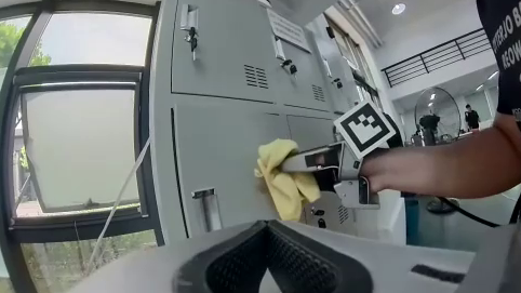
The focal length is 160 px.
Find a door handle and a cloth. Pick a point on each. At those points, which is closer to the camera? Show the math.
Door handle: at (204, 210), depth: about 24.9 cm
Cloth: at (281, 178), depth: about 28.9 cm
Comparison: 24.9 < 28.9
Closer: door handle
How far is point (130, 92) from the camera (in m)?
0.84
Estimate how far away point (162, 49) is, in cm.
27.7
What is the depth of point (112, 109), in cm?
76.3
